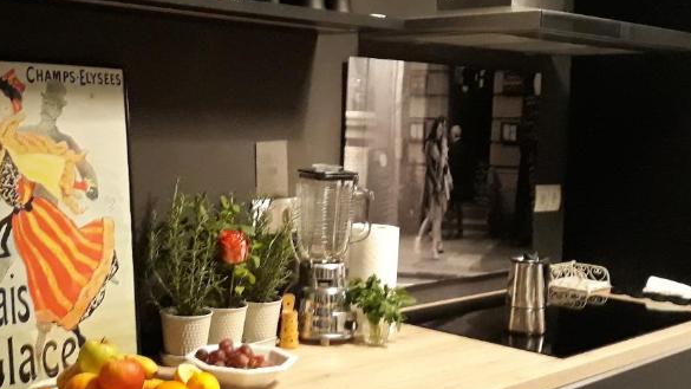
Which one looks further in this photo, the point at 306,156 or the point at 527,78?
the point at 527,78

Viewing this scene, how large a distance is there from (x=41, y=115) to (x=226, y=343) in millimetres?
572

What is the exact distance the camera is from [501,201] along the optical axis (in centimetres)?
309

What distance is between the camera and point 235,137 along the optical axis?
2.29 metres

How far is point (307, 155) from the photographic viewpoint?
249 cm

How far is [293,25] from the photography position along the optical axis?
2.25 m

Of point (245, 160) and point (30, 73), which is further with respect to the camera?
point (245, 160)

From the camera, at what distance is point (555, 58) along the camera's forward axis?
333 centimetres

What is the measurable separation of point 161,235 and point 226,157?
0.28 m

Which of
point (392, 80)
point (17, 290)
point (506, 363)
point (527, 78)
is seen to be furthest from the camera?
point (527, 78)

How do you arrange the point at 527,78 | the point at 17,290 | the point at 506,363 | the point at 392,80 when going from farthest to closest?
the point at 527,78 > the point at 392,80 > the point at 506,363 > the point at 17,290

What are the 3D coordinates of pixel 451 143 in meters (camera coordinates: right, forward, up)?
(0.31, 2.88, 0.15)

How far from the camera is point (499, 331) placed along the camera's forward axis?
255 centimetres

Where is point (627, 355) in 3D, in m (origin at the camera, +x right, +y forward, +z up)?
(0.67, 2.41, -0.38)

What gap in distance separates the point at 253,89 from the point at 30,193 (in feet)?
2.24

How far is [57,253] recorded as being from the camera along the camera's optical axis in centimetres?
185

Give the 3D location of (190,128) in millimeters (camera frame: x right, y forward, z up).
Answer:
(-350, 2180, 150)

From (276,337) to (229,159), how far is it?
433 millimetres

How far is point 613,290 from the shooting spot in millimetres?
3261

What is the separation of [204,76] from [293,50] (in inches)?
11.9

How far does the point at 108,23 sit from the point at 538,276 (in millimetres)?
1333

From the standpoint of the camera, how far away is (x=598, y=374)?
2.31m

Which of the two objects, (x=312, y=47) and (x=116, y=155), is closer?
(x=116, y=155)
